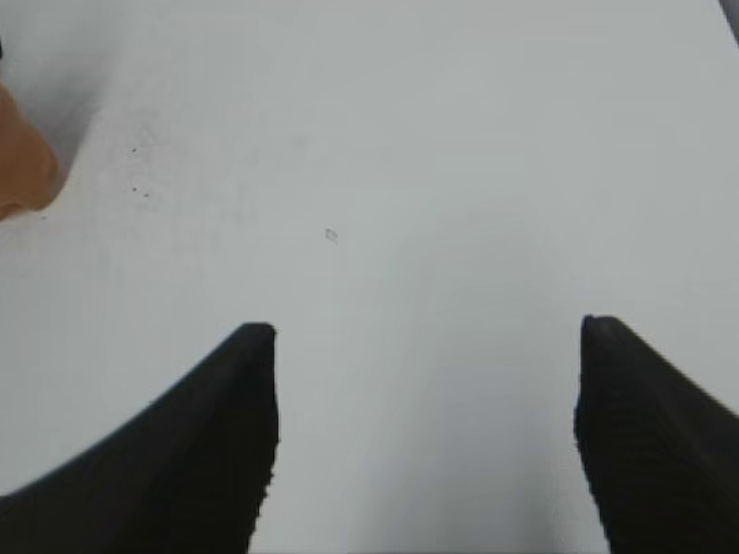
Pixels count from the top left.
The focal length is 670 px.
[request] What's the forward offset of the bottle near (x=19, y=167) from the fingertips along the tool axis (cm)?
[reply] 28.9 cm
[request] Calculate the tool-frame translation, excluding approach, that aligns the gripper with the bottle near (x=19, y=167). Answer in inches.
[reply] 9.4 in to the left and 2.3 in down
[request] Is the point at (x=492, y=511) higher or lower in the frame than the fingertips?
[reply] lower
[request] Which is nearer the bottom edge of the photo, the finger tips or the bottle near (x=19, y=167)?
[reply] the finger tips
